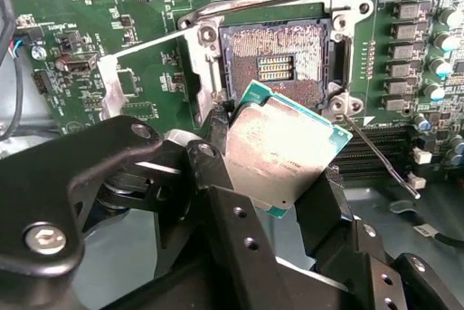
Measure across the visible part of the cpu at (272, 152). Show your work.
Actual span ≈ 4.0 cm
Endpoints: (228, 127), (315, 176)
Apparent span = √((315 − 228)² + (176 − 127)²) = 100 px
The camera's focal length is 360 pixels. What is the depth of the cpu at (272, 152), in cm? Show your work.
Depth = focal length × actual span ÷ apparent span = 360 × 4.0 ÷ 100 = 14.4 cm
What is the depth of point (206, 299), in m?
0.071
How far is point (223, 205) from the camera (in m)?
0.088
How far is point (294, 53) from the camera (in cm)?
19.7
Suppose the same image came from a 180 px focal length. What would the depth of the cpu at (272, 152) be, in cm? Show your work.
Depth = focal length × actual span ÷ apparent span = 180 × 4.0 ÷ 100 = 7.2 cm
